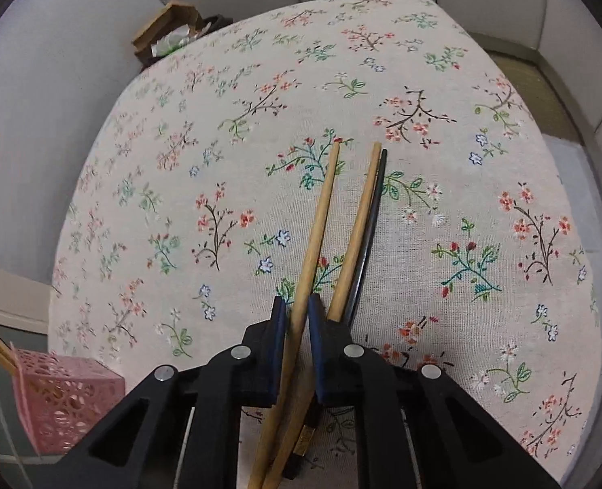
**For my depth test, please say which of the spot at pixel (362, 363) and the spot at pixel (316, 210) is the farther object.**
the spot at pixel (316, 210)

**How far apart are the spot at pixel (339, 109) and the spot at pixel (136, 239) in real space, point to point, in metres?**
0.194 m

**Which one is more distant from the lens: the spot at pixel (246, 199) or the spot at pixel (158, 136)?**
the spot at pixel (158, 136)

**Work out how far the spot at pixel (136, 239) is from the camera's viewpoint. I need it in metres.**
0.184 m

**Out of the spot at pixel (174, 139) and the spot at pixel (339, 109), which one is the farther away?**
the spot at pixel (174, 139)

